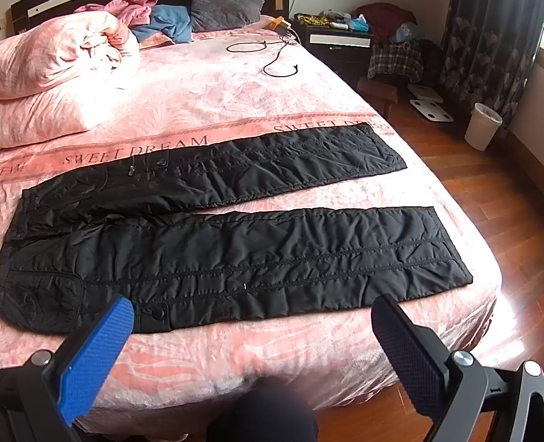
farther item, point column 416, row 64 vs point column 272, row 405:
point column 416, row 64
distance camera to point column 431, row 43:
198 centimetres
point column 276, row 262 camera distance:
47 centimetres
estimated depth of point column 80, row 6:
118 centimetres
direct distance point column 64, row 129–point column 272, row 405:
91 centimetres
